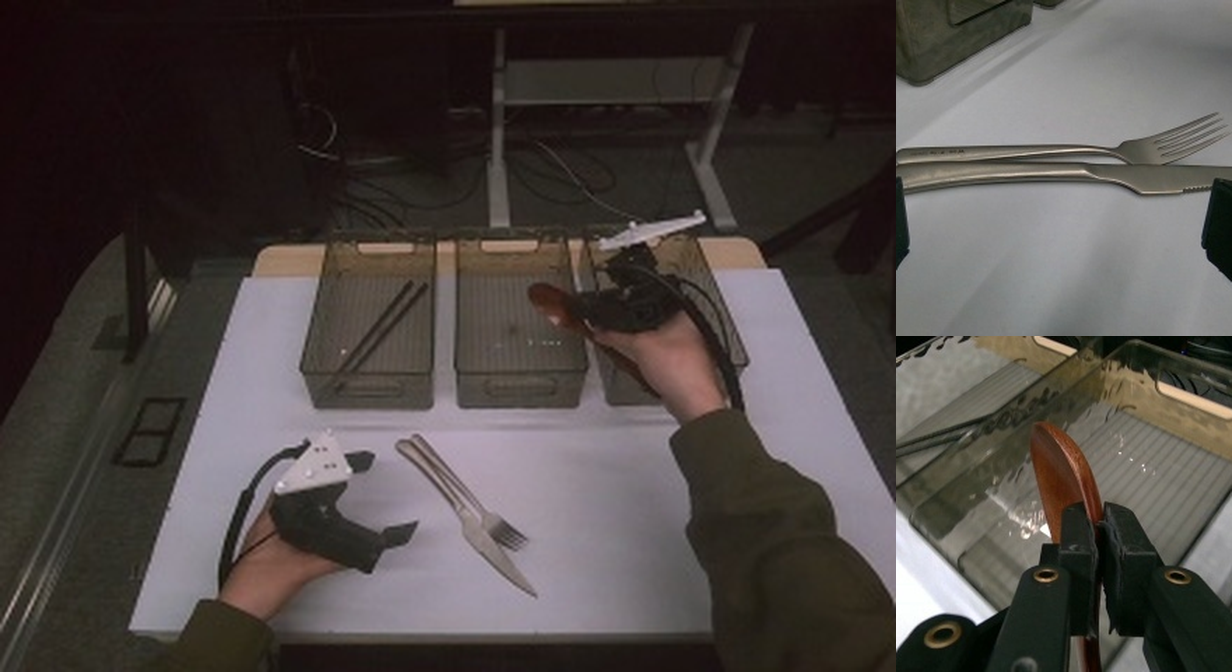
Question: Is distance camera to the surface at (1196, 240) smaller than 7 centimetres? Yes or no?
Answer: No.

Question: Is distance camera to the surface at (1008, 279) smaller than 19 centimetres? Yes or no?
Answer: Yes.

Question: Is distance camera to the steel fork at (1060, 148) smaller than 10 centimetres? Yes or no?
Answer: No.

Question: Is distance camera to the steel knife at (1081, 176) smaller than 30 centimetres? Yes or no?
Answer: Yes.

